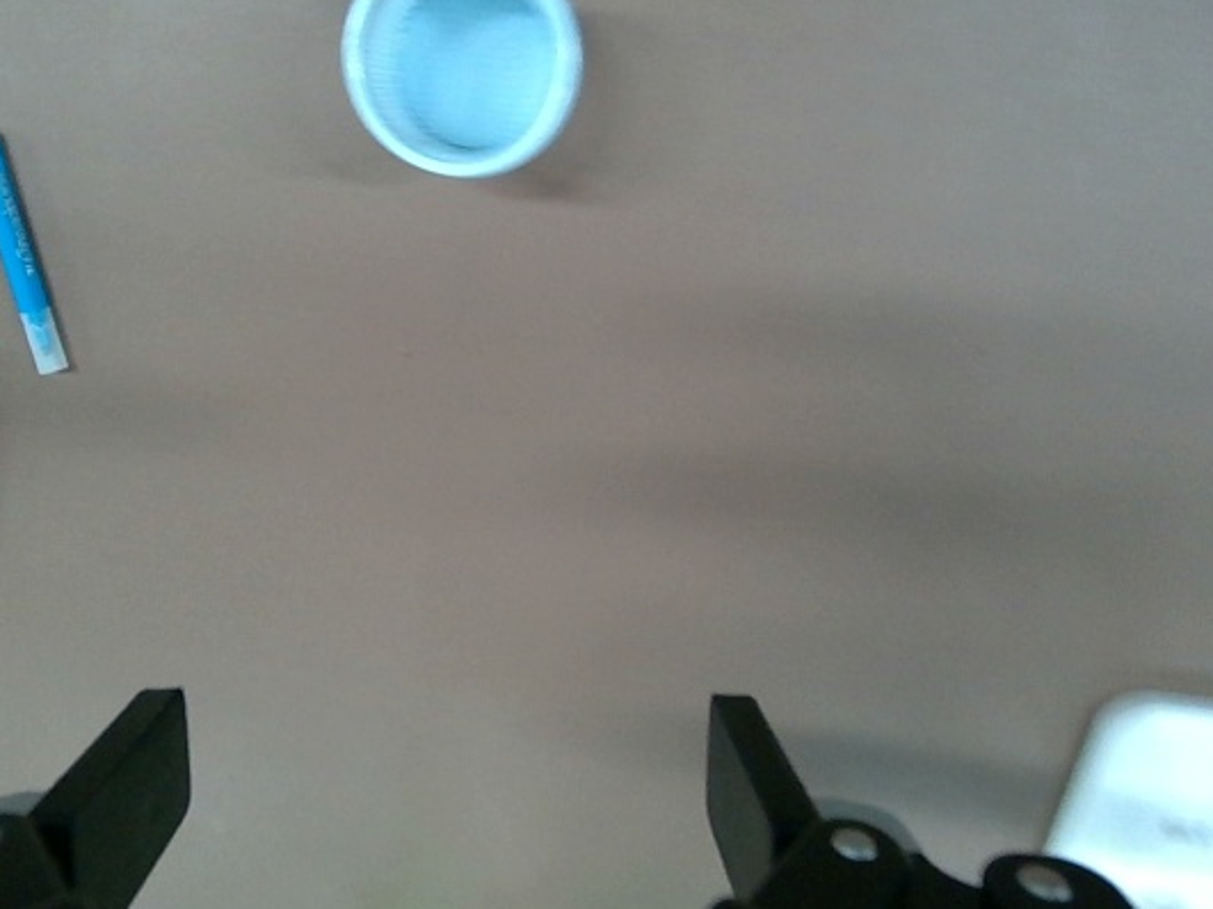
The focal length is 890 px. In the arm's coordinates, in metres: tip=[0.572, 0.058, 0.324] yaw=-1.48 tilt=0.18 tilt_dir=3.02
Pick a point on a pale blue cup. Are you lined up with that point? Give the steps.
Pale blue cup: pixel (462, 46)
Spot straight below the gripper: (514, 330)
Gap right in the picture: about -0.024 m
Gap up in the picture: about 0.144 m
Picture right, in the arm's axes = (cos(yaw), sin(yaw)) = (cos(-1.48), sin(-1.48)) = (0.091, -0.996)
Picture up, in the arm's axes = (-sin(yaw), cos(yaw)) = (0.996, 0.091)
Move = gap right * picture right + gap up * picture up = -0.024 * (0.091, -0.996) + 0.144 * (0.996, 0.091) = (0.141, 0.037) m
New position = tip + move = (0.572, 0.058) + (0.141, 0.037) = (0.713, 0.095) m
Distance to move = sqrt(0.141^2 + 0.037^2) = 0.146 m
Lined up (within 0.02 m)? 0.146 >= 0.02, so no
